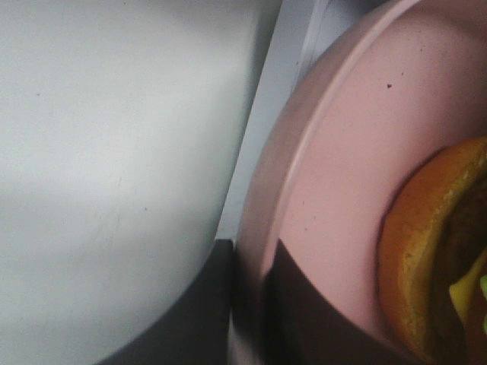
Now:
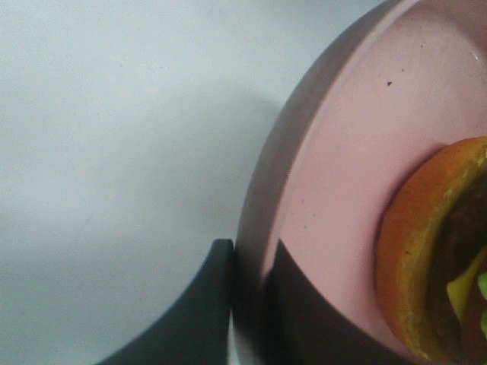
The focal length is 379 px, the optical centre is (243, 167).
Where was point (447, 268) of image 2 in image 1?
moved
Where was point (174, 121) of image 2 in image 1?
out of view
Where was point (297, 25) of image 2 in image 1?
out of view
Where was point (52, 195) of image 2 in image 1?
out of view
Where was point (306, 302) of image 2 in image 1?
on the gripper
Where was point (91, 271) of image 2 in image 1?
out of view
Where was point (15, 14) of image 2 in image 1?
out of view
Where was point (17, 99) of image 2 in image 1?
out of view
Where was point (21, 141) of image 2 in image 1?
out of view
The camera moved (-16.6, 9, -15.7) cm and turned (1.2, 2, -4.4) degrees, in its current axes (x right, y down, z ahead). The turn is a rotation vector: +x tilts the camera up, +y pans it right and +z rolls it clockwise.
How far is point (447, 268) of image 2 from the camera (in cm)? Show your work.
Match in image 1: it moved, so can't triangulate
Depth ≈ 14.0 cm
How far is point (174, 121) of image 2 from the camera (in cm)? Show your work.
Match in image 1: out of view, so can't triangulate
Depth ≈ 24.3 cm
